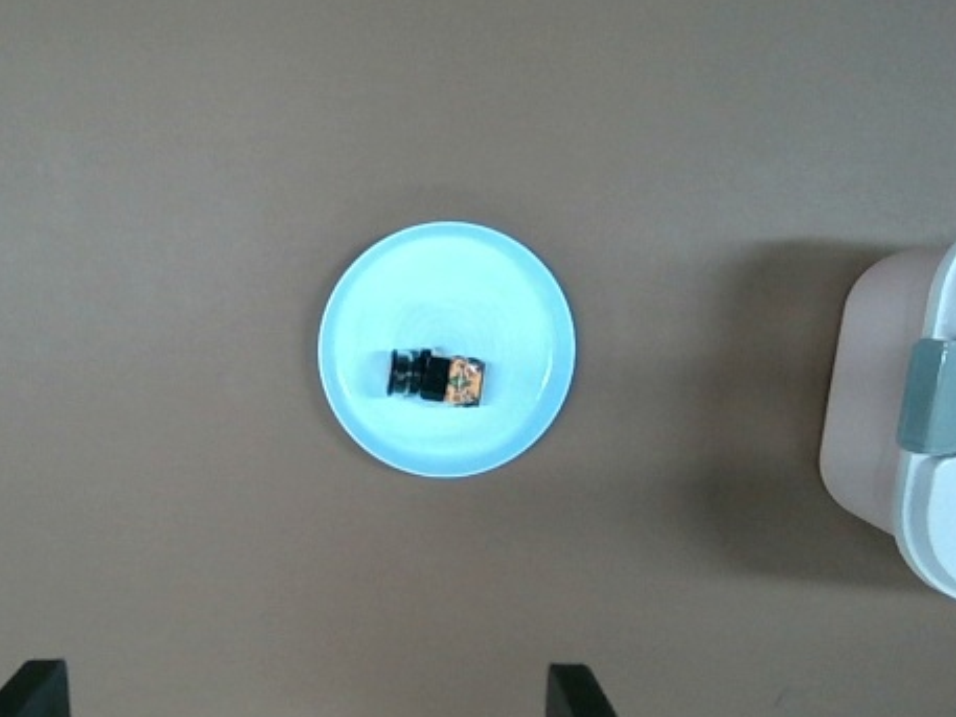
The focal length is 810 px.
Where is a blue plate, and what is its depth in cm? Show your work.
Location: (442, 287)
Opposite edges: (319, 349), (574, 349)
Size in pixels = 574 - 319 = 255 px
Real size ≈ 18.6 cm
Distance from the camera = focal length · real size / size in pixels = 810 · 18.6 / 255 = 59.1 cm
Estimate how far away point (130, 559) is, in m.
0.63
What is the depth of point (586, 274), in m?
0.60
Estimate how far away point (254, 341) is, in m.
0.61
